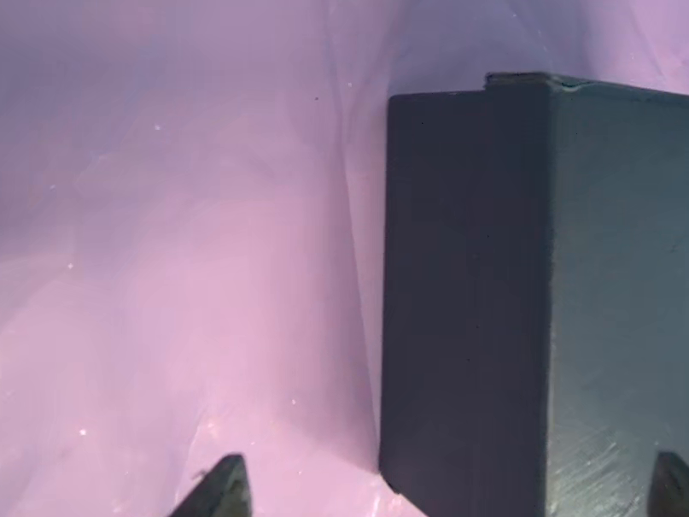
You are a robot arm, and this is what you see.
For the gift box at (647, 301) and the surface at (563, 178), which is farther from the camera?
It would be the gift box at (647, 301).
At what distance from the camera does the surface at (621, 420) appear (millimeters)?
The depth is 168 millimeters.
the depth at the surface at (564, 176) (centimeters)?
Looks like 14.0 centimeters.
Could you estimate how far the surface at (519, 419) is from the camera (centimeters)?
Roughly 15.4 centimeters.
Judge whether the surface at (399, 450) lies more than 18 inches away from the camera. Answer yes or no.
no
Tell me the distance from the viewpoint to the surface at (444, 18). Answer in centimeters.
I'd say 20.2 centimeters.
